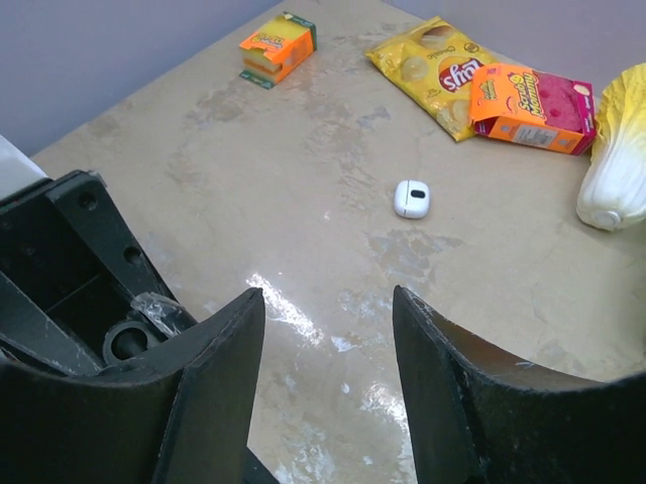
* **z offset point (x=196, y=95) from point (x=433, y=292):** 19.1 centimeters.
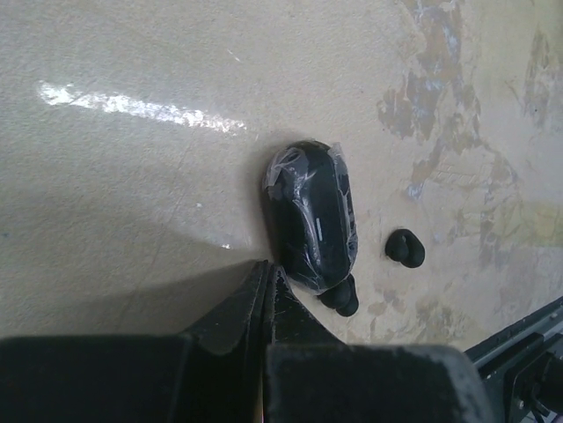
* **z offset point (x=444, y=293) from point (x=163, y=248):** 14.2 centimeters.
